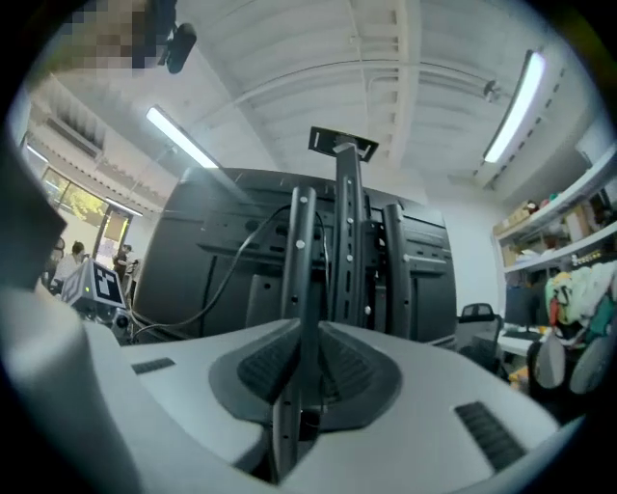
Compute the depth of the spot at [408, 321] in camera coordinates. 23.6 centimetres
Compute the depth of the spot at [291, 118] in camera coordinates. 125.7 centimetres
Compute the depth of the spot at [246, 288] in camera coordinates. 34.0 centimetres
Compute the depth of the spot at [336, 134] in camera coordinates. 44.8 centimetres
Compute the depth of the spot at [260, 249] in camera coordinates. 29.1 centimetres
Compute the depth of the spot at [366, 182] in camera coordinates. 172.6 centimetres
